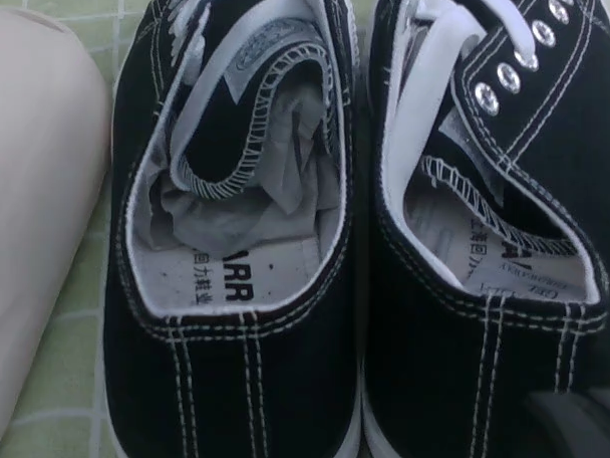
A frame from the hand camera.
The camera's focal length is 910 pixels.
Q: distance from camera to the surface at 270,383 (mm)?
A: 193 mm
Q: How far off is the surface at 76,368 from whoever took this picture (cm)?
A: 27.0 cm
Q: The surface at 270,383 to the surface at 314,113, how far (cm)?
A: 7.6 cm
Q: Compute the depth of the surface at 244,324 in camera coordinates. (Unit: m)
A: 0.180 m
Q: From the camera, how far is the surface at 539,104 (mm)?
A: 219 mm
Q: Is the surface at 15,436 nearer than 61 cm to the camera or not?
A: yes
